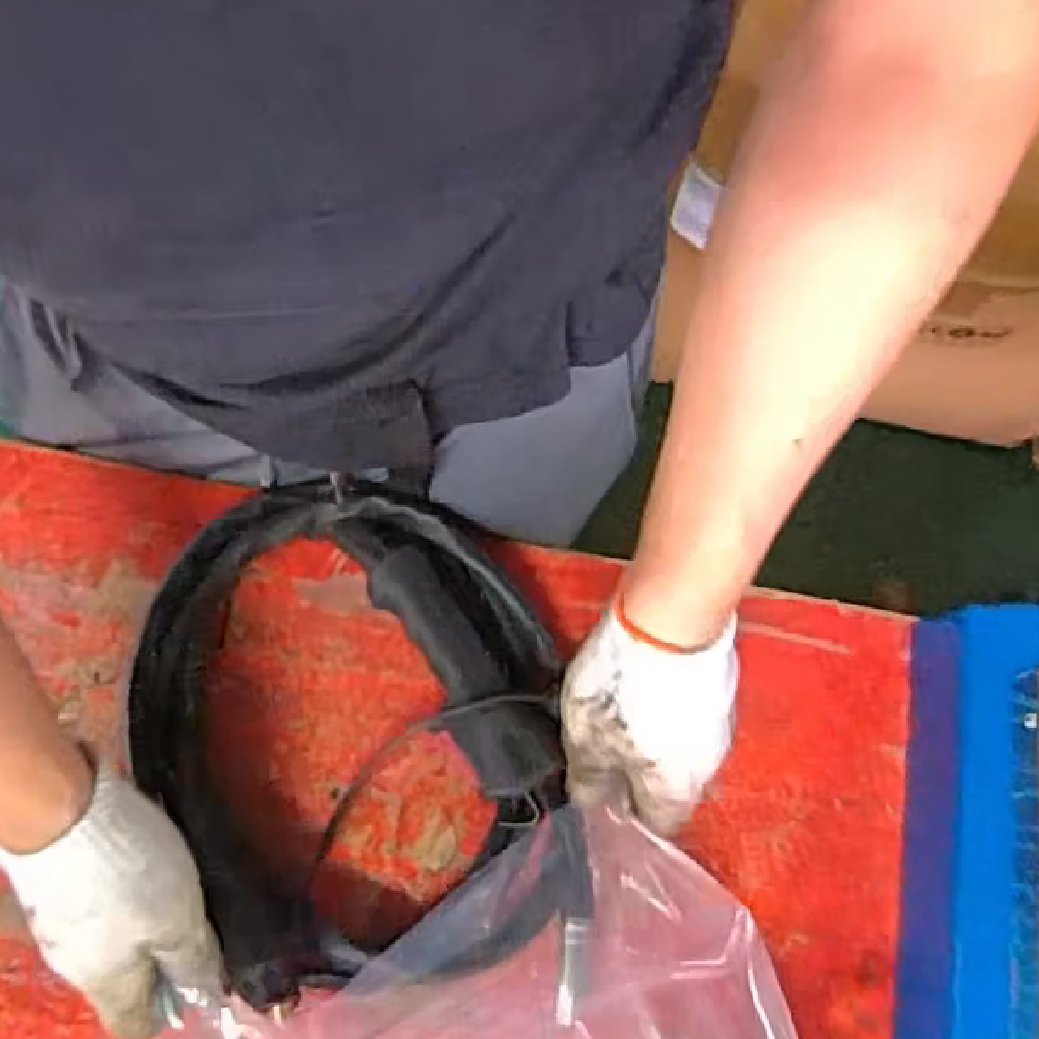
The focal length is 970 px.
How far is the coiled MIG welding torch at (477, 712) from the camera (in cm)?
53.7
